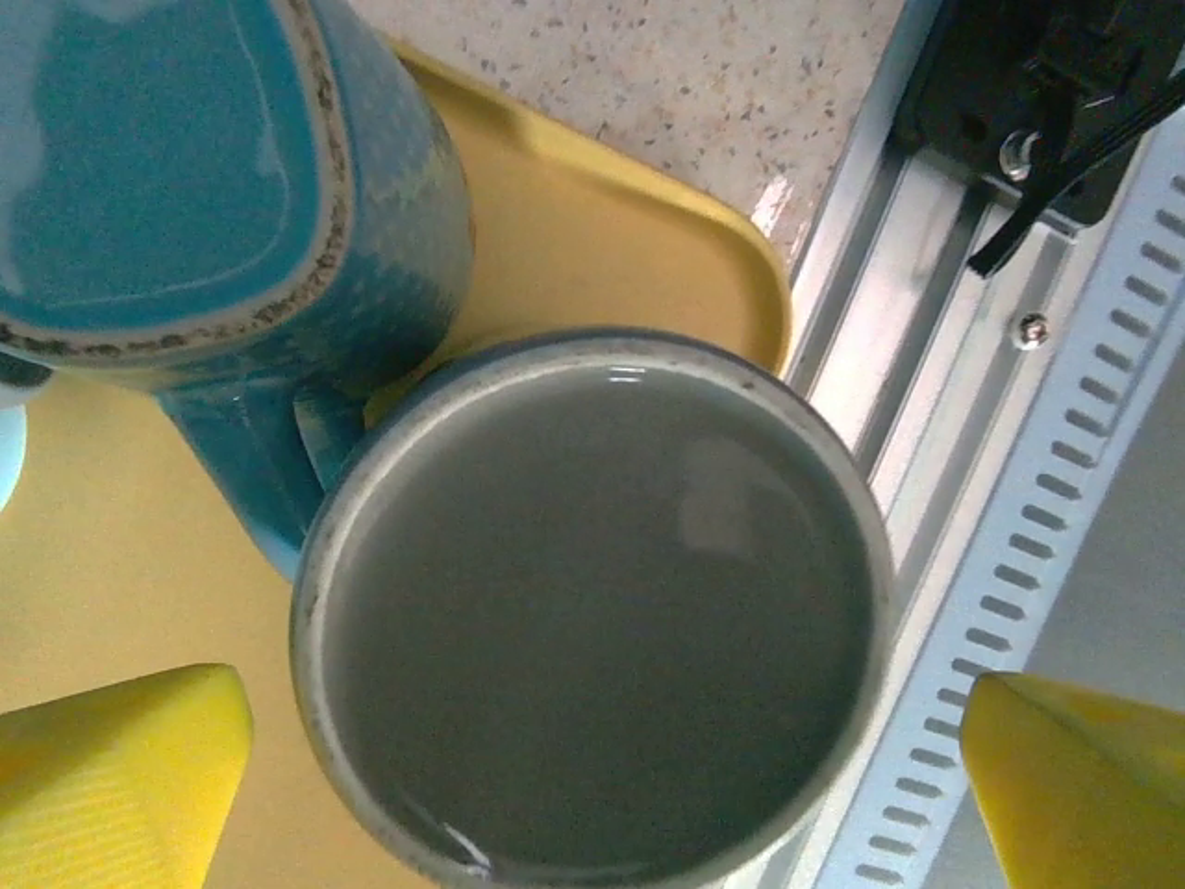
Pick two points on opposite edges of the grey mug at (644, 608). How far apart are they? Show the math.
Actual span ≈ 7.1 cm
Edges: (293, 608), (884, 608)
Span in the image = 884 − 293 = 591 px
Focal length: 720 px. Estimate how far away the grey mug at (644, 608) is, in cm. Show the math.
Distance = focal length × actual span ÷ span in the image = 720 × 7.1 ÷ 591 = 8.6 cm
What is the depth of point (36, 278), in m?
0.080
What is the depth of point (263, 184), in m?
0.082
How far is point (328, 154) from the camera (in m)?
0.083
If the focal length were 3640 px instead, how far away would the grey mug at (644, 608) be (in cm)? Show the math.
Distance = focal length × actual span ÷ span in the image = 3640 × 7.1 ÷ 591 = 43.7 cm
